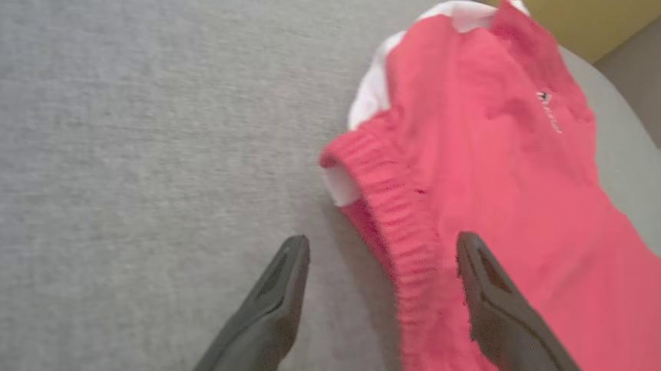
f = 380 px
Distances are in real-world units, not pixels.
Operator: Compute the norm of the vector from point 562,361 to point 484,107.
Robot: 0.183m.
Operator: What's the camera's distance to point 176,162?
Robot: 0.126m.
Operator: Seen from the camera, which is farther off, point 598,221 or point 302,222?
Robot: Point 598,221.
